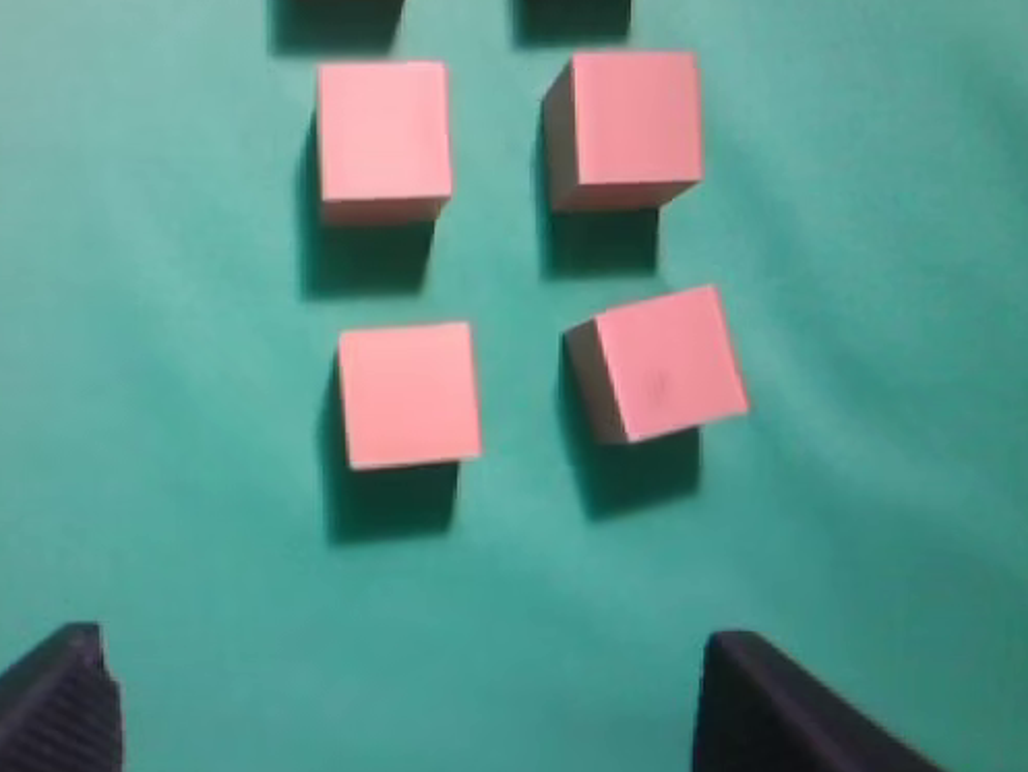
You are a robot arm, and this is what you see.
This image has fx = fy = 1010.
Prompt: Tell me if the cubes seen at (408,394) would slide into a 1.3 centimetres opening without touching the sides.
Response: No

Prompt: Checking: how far is the cubes seen at (408,394) from my camera right now?
Response: 23 centimetres or so.

Prompt: Looking at this photo, what's the depth of the green table seen at (15,350)?
Response: Roughly 25 centimetres from the viewpoint.

